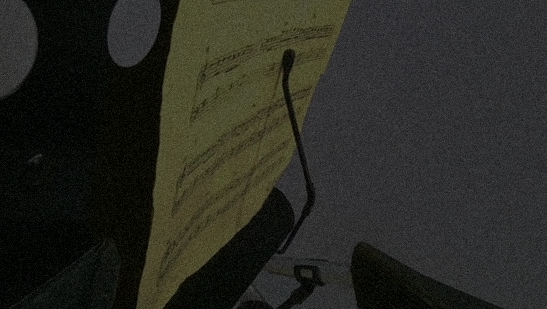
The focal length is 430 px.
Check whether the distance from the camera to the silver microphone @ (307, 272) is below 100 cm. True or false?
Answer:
true
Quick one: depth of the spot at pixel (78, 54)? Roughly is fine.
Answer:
10 cm
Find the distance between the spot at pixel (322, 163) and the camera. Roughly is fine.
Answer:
81 cm
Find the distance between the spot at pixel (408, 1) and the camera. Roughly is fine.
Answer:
68 cm
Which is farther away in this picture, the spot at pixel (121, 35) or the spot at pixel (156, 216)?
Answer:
the spot at pixel (156, 216)
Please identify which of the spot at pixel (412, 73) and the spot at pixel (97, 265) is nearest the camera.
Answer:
the spot at pixel (97, 265)
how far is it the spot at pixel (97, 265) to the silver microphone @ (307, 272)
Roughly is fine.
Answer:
58 cm
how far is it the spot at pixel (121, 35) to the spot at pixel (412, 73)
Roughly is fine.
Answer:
64 cm
